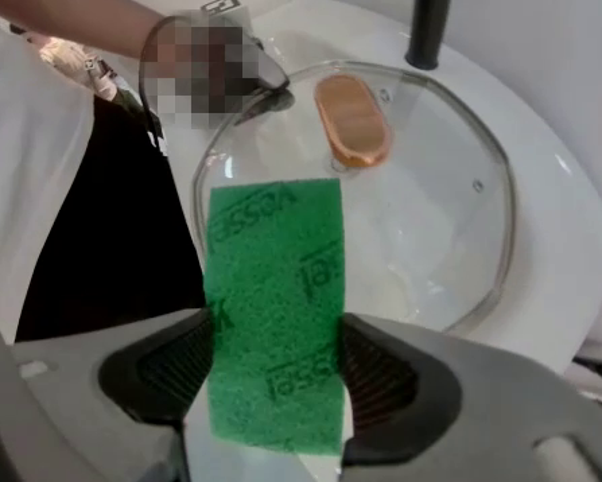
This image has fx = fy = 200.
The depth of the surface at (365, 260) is 185 mm.
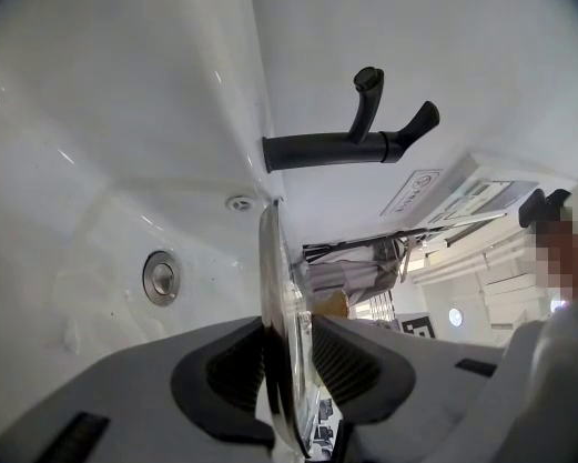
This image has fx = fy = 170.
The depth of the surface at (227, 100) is 84 mm.
